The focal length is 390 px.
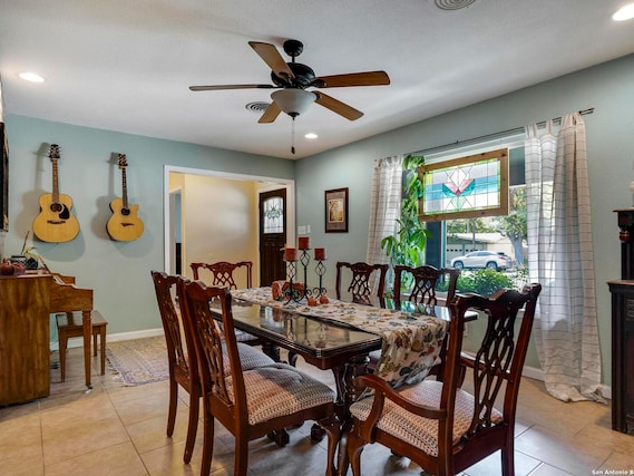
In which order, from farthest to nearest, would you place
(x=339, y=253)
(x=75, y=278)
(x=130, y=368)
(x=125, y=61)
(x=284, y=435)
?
(x=339, y=253) > (x=75, y=278) > (x=130, y=368) > (x=125, y=61) > (x=284, y=435)

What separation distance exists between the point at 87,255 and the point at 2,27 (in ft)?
8.30

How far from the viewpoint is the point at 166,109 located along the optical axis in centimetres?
376

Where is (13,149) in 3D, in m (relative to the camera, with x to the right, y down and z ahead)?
(-3.03, -0.88, 3.98)

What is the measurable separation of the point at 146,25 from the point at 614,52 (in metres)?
3.07

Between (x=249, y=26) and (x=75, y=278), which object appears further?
(x=75, y=278)

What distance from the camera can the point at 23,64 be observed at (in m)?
2.85

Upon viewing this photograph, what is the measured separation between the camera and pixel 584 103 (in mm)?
2845

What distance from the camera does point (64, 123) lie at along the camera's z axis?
4220mm

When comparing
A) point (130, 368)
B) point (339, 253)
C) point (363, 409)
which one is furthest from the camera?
point (339, 253)

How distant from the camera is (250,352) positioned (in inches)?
90.9

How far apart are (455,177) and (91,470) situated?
362 centimetres

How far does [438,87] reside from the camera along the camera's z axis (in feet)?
10.4

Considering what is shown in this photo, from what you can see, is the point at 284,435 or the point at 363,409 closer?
the point at 363,409

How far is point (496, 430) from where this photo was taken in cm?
150

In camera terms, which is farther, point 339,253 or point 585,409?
point 339,253

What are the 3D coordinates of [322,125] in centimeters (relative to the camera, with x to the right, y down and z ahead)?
(6, -123, 422)

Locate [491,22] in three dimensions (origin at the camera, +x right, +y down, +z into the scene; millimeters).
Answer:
(1030, -1264, 2233)

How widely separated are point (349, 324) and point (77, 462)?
1607mm

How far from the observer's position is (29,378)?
283cm

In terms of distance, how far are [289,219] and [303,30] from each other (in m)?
3.80

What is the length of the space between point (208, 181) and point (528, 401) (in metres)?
5.70

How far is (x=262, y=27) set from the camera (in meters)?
2.33
